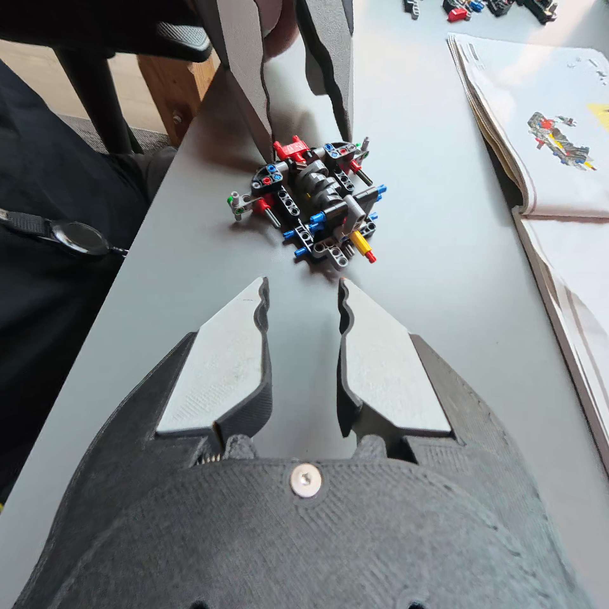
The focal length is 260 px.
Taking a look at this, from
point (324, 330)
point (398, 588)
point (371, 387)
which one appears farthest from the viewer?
point (324, 330)

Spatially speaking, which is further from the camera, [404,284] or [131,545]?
[404,284]

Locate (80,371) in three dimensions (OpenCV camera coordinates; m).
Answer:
(-0.128, 0.038, 0.146)

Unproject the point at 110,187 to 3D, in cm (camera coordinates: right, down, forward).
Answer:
(-17.8, -10.7, 23.4)

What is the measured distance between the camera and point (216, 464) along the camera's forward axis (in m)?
0.052

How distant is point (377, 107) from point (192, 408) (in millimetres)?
302

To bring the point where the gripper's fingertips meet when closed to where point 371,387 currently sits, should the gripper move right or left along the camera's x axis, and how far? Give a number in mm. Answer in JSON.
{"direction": "right", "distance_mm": 20}

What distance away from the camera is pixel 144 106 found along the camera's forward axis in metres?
1.190

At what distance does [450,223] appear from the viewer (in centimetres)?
20.6

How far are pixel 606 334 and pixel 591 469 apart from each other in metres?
0.089

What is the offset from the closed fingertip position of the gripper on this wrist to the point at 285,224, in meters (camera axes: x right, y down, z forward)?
(-0.014, -0.046, 0.039)

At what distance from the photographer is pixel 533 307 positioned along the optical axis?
7.29 inches

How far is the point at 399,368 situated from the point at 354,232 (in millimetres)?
110

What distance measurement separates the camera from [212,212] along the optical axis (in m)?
0.192

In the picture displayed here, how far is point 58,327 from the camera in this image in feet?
0.590

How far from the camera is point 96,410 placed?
0.459 ft

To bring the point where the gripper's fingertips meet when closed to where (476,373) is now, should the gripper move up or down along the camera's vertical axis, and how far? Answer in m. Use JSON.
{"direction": "down", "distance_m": 0.058}

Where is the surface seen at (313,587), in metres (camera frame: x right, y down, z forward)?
(0.001, 0.042, 0.038)

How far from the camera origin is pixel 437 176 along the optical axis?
22.3cm

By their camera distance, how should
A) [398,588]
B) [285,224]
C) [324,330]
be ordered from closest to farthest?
[398,588]
[324,330]
[285,224]

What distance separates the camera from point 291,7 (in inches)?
7.44

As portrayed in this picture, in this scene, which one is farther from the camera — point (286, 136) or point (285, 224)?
point (286, 136)

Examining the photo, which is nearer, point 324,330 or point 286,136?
point 324,330

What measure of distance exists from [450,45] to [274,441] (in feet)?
1.455

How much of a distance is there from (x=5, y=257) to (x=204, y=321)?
0.401 ft

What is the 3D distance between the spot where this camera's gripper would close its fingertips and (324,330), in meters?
0.036

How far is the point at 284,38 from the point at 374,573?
12.05 inches
